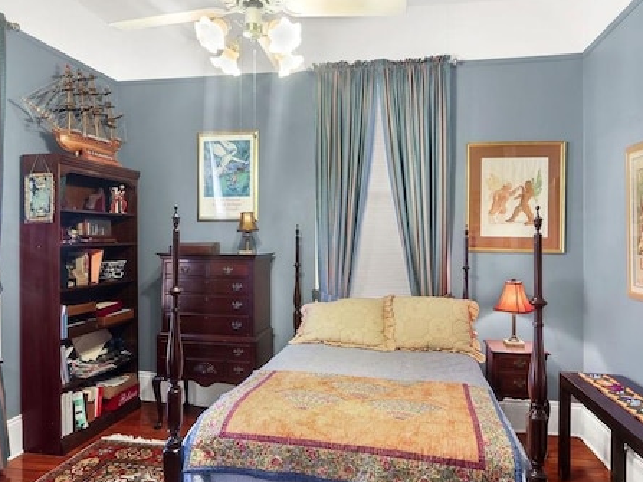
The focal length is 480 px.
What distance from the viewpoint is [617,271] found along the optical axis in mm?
3152

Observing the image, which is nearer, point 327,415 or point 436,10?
point 327,415

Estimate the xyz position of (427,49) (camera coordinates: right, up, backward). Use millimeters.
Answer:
(857, 1542, -3985)

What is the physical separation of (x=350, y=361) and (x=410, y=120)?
2030mm

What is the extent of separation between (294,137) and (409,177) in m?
1.06

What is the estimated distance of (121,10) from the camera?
3.96 m

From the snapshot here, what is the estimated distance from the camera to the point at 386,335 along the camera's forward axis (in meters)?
3.35

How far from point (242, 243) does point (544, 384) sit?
2.83 m

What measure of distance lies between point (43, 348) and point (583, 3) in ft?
15.3

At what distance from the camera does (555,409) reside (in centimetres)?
371

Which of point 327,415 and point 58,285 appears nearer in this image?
point 327,415

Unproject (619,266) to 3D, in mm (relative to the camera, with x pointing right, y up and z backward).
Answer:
(1915, -172, -3132)

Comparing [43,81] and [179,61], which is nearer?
[43,81]

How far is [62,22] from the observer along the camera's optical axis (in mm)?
3706

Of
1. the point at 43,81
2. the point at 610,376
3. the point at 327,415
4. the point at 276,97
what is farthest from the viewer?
the point at 276,97

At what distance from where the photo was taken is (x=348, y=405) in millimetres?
2122

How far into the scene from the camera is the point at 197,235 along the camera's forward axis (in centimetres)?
431

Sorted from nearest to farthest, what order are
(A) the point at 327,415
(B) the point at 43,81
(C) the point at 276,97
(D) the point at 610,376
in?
(A) the point at 327,415
(D) the point at 610,376
(B) the point at 43,81
(C) the point at 276,97

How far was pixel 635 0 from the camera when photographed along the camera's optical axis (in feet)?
9.57

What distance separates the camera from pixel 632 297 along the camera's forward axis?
291 cm

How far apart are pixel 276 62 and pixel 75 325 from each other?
2.36 m

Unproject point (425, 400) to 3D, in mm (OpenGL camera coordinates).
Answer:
(479, -744, -2194)

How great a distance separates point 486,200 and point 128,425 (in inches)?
134
